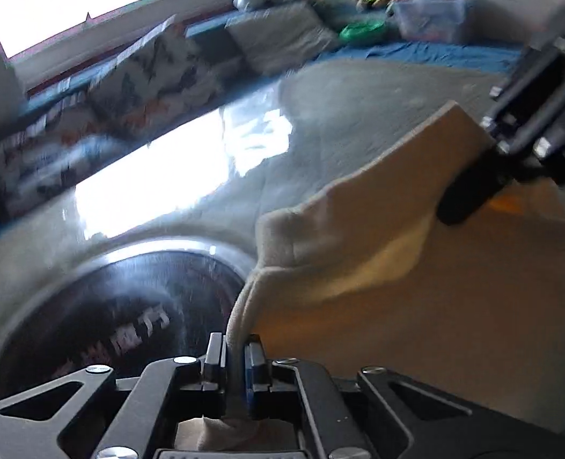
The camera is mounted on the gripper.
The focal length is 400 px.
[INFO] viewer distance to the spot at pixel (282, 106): 0.534 meters
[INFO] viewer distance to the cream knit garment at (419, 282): 0.189 meters
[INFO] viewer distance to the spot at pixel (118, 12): 2.280 meters
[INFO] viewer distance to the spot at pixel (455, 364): 0.168 meters
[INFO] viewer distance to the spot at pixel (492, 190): 0.190 meters
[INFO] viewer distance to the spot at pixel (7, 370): 0.234 meters
